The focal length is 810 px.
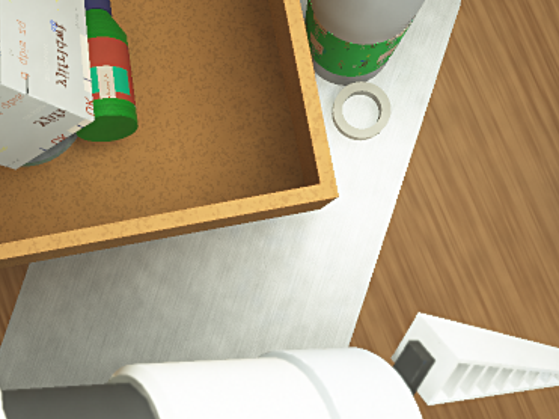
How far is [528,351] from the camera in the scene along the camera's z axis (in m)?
0.338

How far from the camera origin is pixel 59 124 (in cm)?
46.1

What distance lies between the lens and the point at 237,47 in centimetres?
69.8

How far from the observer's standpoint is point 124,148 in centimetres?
69.5

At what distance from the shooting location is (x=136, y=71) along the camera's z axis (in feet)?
2.287

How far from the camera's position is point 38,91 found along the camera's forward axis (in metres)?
0.435

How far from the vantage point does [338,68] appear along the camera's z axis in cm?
63.7

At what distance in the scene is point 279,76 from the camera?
2.287 feet
